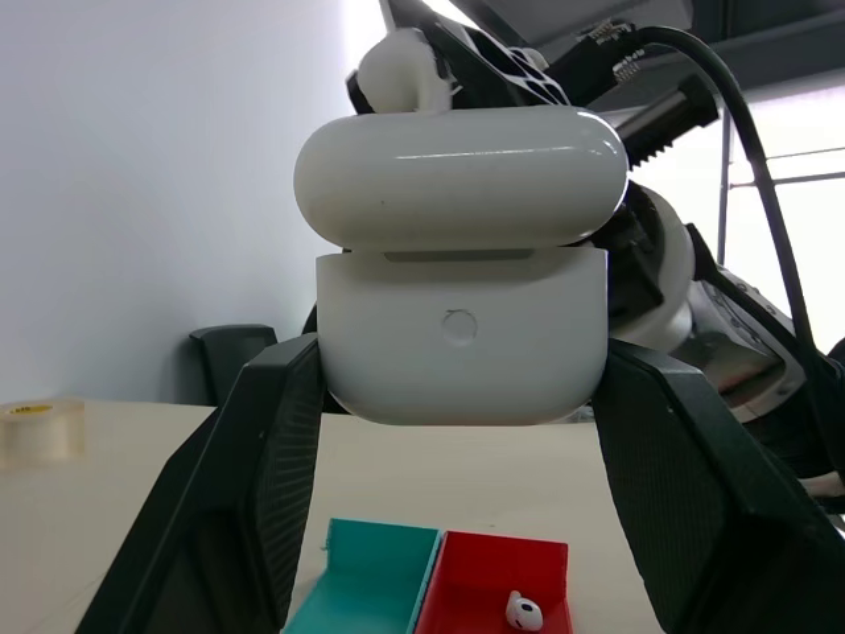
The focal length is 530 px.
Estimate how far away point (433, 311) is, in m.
0.085
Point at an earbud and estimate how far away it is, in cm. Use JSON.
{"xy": [523, 613], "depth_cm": 29.7}
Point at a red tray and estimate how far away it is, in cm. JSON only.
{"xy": [477, 573], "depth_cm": 33.4}
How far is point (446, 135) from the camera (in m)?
0.075
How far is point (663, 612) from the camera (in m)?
0.069
